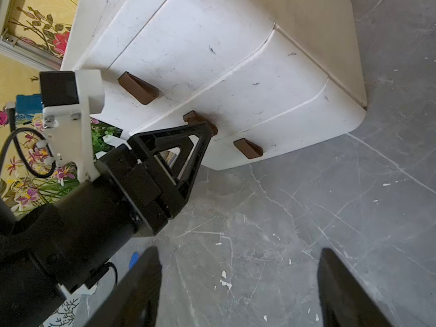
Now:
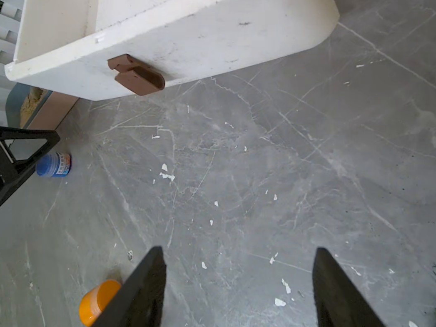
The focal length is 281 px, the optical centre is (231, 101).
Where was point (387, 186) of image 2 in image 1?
[423, 316]
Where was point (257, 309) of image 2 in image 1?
out of view
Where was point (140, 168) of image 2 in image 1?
[204, 274]
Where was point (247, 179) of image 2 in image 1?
[292, 294]
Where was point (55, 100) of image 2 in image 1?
hidden
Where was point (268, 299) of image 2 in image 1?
out of view
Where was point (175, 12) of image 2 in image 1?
moved
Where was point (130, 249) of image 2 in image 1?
out of view
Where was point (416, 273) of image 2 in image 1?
out of view
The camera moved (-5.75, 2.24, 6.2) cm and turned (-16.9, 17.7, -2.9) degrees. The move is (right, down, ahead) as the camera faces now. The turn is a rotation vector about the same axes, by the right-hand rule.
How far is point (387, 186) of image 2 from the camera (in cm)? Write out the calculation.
In image 1: (423, 316)
Lens distortion: small, but non-square pixels can throw off triangulation
Depth by eye ≈ 21.5 cm
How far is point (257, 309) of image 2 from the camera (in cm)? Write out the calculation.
In image 1: out of view, so can't triangulate
Depth by eye ≈ 23.7 cm
